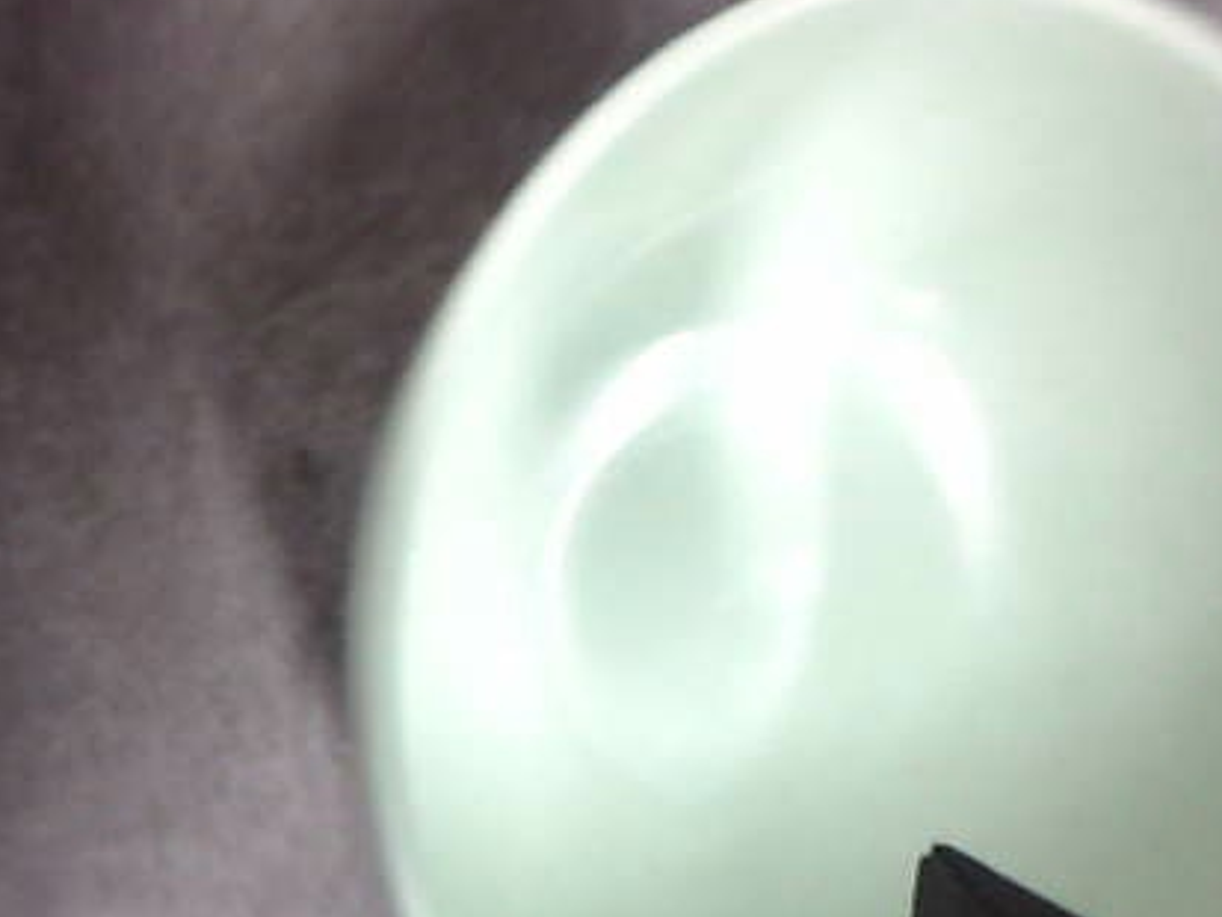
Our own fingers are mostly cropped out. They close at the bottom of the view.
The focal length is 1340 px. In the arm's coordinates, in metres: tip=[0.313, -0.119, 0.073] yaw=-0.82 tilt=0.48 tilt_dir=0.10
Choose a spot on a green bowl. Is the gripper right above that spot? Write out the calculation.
Green bowl: at (880, 596)
Spot straight below the gripper: (398, 867)
Error right in the image: about 0.080 m
Error up in the image: about 0.027 m
Image right, in the arm's axes = (cos(yaw), sin(yaw)) = (cos(-0.82), sin(-0.82)) = (0.682, -0.731)
Image up, in the arm's axes = (-sin(yaw), cos(yaw)) = (0.731, 0.682)
Move = error right * image right + error up * image up = 0.080 * (0.682, -0.731) + 0.027 * (0.731, 0.682) = (0.074, -0.040) m
Goal = tip + move = (0.313, -0.119) + (0.074, -0.040) = (0.387, -0.159) m
Length of the move = sqrt(0.074^2 + (-0.040)^2) = 0.084 m
Lined up (within 0.02 m)? 0.084 >= 0.02, so no
